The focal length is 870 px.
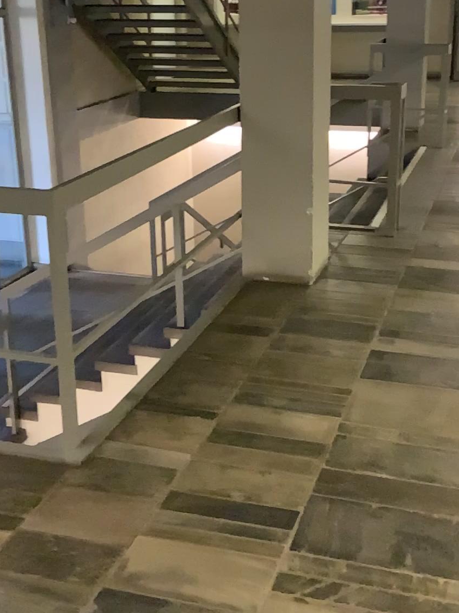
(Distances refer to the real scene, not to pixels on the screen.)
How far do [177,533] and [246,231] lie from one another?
213 cm

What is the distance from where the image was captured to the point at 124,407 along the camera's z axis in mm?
3115

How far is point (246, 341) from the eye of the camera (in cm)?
374

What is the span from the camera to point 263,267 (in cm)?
442

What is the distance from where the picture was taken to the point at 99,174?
115 inches

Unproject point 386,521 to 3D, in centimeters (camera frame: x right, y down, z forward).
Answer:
(45, 61, 253)

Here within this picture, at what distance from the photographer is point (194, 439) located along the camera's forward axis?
3.01 meters

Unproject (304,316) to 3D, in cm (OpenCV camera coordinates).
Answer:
(34, 5, 397)

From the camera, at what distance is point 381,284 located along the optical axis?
14.2ft

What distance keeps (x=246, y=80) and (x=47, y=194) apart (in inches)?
66.8

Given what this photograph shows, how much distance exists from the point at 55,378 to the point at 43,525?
0.62 metres

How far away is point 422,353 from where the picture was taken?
3589 millimetres

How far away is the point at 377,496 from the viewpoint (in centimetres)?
265

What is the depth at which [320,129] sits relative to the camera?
427 centimetres

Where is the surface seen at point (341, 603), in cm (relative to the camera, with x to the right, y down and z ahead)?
(28, 73, 222)
